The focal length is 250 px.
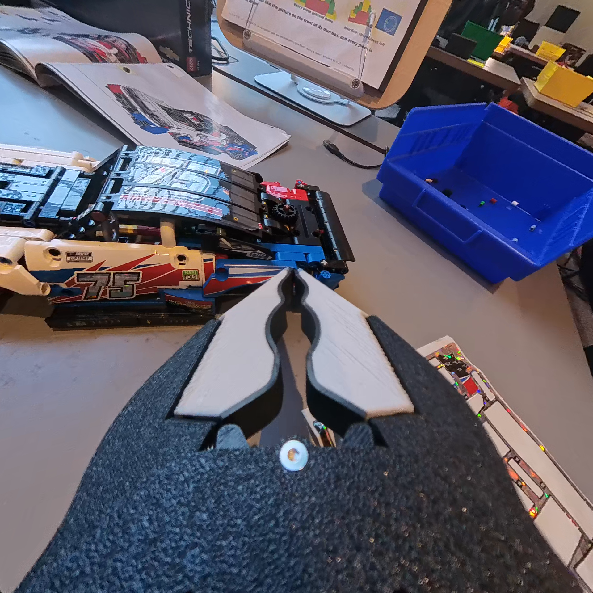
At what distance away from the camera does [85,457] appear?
0.418 ft

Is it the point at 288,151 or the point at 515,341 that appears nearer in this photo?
the point at 515,341

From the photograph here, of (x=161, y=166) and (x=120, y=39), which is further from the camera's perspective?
(x=120, y=39)

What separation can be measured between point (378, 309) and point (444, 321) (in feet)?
0.229

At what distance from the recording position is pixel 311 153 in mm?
383

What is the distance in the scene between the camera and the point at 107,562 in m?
0.038

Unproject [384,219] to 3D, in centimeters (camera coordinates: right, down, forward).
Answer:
(11.4, -10.1, 32.5)

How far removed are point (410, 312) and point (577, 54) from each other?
5.579 metres

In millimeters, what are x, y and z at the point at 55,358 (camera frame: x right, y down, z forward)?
(-144, 37, 149)

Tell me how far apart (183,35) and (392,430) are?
58.5 cm

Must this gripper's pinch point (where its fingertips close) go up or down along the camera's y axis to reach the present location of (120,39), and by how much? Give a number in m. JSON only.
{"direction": "up", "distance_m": 0.375}

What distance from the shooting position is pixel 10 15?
0.381 m

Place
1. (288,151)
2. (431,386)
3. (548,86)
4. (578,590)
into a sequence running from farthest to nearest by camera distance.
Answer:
(548,86) > (288,151) > (431,386) > (578,590)

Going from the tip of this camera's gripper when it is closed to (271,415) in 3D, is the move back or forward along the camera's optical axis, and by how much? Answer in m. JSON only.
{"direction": "back", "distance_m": 0.079}

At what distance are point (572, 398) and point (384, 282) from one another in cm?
19.4

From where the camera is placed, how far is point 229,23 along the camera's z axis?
1.339 feet

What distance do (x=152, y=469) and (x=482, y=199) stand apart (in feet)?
1.809

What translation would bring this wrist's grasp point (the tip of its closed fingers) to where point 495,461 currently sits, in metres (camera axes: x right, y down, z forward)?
(0.044, 0.050, -0.098)

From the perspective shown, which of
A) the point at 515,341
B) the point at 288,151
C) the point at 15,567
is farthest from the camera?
the point at 288,151

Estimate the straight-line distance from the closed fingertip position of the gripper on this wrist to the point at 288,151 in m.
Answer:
0.294

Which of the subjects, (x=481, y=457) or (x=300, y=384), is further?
(x=300, y=384)

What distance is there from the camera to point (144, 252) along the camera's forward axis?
0.150 meters

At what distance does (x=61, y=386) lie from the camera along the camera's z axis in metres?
0.142

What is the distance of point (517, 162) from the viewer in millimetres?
422

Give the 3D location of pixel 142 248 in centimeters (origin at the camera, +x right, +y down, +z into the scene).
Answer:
(-9.3, -2.9, 15.0)

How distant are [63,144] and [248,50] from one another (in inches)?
13.38

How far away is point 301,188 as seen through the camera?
0.232 m
